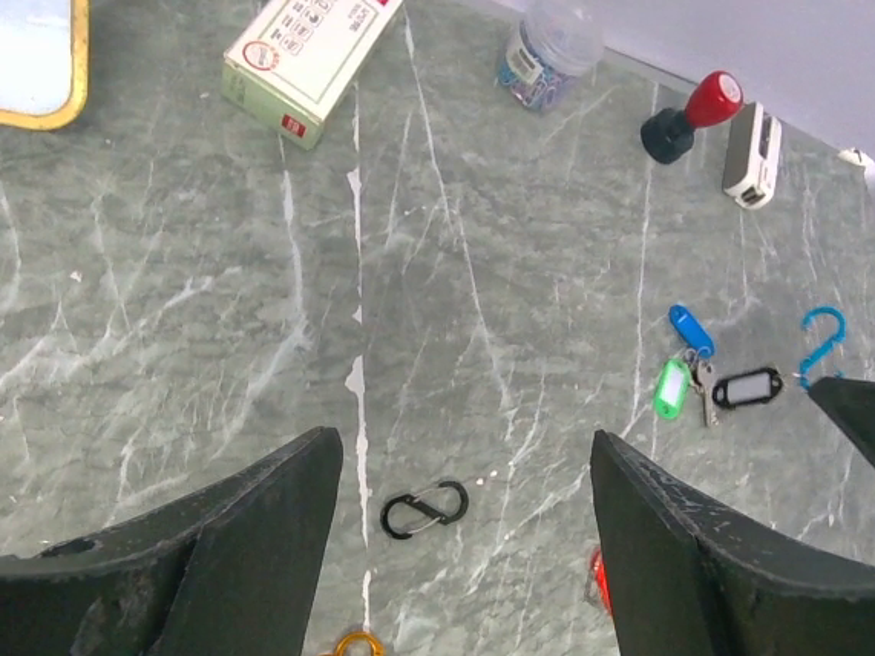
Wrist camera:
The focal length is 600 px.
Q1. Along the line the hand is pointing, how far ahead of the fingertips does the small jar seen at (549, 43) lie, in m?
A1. 0.339 m

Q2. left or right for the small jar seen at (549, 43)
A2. right

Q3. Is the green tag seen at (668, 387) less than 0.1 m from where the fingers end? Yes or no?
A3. no

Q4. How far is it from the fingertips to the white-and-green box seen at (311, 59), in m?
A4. 0.270 m

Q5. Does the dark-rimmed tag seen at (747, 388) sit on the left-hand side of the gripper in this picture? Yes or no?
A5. no

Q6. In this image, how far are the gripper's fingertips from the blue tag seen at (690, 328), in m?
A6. 0.352 m

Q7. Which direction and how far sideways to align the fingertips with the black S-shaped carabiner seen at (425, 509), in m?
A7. left by 0.036 m

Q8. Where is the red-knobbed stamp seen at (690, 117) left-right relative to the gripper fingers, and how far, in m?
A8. right by 0.151 m

